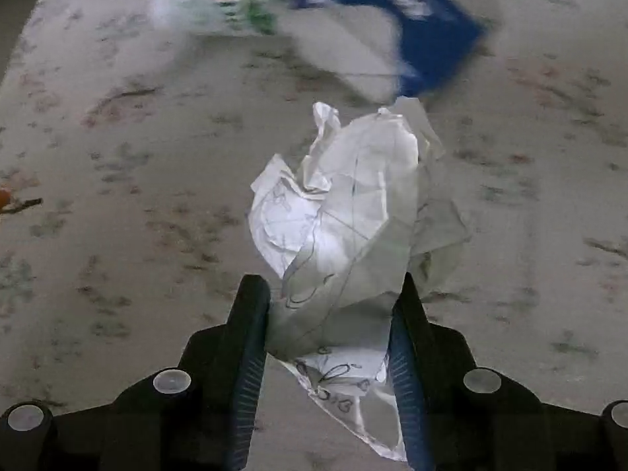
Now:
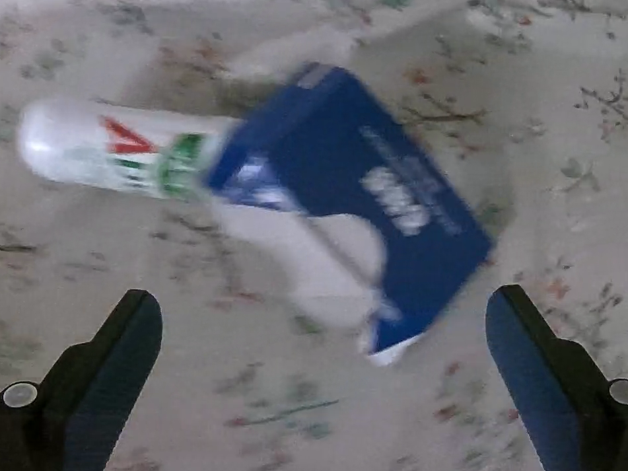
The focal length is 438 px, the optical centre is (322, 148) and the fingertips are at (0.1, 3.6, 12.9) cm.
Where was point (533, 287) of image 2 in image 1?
[525, 69]
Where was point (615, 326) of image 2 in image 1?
[605, 101]
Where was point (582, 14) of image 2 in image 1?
out of view
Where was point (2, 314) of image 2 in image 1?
[126, 139]
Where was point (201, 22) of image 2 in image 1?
out of view
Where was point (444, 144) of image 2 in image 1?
out of view
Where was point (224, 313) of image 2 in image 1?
[292, 103]
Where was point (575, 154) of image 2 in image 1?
out of view
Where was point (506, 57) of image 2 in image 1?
out of view
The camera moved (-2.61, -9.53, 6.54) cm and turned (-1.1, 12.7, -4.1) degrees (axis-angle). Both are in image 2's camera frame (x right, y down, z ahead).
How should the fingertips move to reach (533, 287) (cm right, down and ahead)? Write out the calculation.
Same point in image 1: (525, 69)
Lens distortion: too large to triangulate
Depth by eye ≈ 16.0 cm
Right of the camera ≈ 8.8 cm
Down from the camera ≈ 5.8 cm
Offset = (right, down, depth) - fingertips = (8.8, 5.8, 16.0) - (0.1, 3.6, 12.9) = (8.7, 2.2, 3.1) cm
Between the fingers? no
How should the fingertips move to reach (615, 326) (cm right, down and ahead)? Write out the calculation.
Same point in image 1: (605, 101)
Lens distortion: too large to triangulate
Depth by eye ≈ 15.1 cm
Right of the camera ≈ 13.0 cm
Down from the camera ≈ 7.9 cm
Offset = (right, down, depth) - fingertips = (13.0, 7.9, 15.1) - (0.1, 3.6, 12.9) = (12.9, 4.3, 2.2) cm
Between the fingers? no
